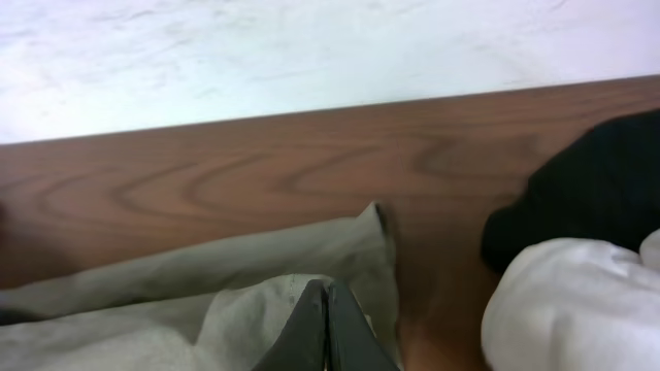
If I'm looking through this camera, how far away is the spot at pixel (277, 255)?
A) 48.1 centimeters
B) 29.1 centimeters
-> B
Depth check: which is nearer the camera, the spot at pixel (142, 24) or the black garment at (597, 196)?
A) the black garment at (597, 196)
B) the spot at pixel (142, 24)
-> A
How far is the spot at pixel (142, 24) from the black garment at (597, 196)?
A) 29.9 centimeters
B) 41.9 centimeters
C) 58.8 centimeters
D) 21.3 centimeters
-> B
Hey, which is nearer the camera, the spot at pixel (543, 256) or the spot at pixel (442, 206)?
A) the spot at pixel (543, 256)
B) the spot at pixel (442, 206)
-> A
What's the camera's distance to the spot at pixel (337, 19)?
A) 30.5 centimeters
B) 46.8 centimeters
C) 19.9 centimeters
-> A
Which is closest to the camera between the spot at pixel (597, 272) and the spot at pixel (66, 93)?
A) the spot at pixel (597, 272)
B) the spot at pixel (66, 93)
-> A
